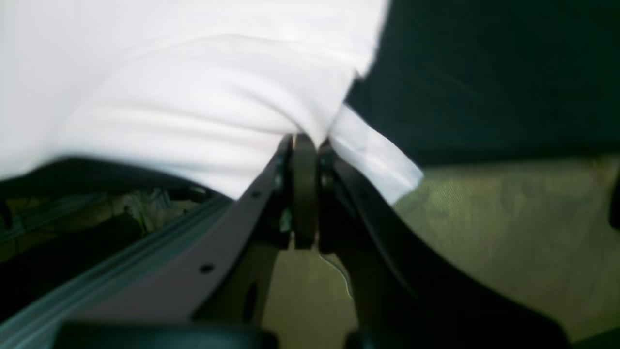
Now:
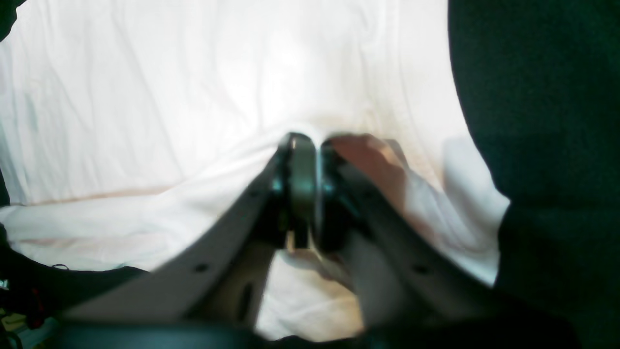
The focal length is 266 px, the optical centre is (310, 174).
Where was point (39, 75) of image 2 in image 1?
out of view
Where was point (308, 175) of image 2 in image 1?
moved
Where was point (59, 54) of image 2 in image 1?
out of view
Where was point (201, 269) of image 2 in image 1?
on the gripper
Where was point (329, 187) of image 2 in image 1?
on the gripper
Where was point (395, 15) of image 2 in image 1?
out of view
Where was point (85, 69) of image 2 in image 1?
out of view
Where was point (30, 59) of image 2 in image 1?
out of view
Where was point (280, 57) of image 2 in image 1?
out of view
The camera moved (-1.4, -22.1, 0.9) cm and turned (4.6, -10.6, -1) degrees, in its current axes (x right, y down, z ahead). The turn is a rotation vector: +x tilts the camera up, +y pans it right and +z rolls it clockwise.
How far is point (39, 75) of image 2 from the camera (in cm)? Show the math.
Same point in image 1: out of view, so can't triangulate
Estimated depth ≈ 30.6 cm
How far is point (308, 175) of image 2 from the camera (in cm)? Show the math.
Same point in image 1: it moved, so can't triangulate
Estimated depth ≈ 9.5 cm
